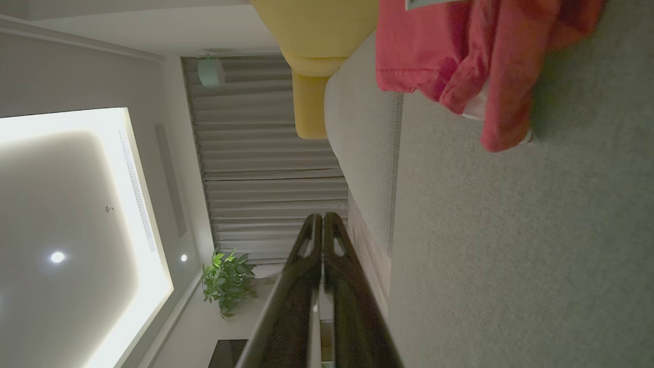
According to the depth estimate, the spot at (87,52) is two thousand two hundred seventy-two millimetres from the camera.
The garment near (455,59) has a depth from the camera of one hundred fifty-five millimetres.
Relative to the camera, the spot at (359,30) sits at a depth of eight hundred forty-six millimetres.
